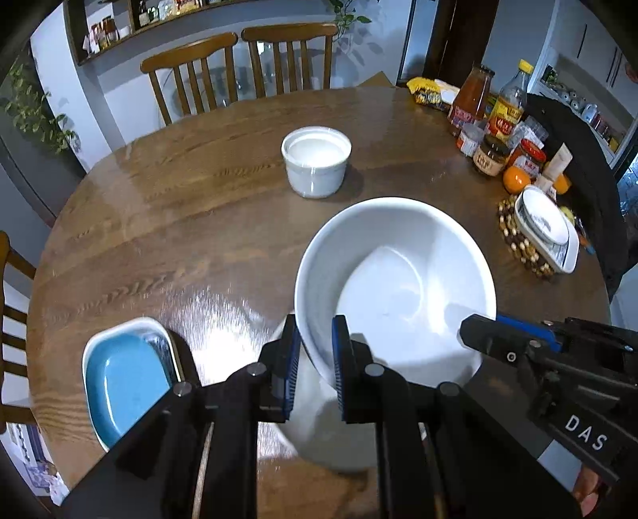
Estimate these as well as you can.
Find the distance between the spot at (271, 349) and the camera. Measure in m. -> 0.092
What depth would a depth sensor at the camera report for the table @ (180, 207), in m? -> 0.300
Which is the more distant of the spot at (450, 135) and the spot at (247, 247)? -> spot at (450, 135)
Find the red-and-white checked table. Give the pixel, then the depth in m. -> not visible
